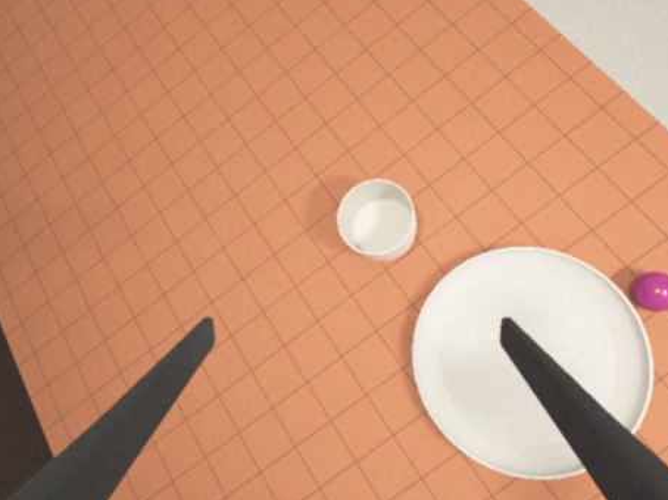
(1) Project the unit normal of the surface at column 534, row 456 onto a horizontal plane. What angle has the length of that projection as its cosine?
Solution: 66°
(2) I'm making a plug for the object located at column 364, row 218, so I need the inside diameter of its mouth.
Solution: 0.087 meters
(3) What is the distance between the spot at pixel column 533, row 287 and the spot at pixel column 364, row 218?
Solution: 0.223 meters
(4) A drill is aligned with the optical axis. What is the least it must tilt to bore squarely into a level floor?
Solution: 20°
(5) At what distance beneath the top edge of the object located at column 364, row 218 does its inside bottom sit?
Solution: 0.058 meters
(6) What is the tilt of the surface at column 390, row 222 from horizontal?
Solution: 0°
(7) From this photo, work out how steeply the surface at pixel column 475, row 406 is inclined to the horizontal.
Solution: 0°
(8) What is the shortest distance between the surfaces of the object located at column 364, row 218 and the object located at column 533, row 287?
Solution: 0.057 meters
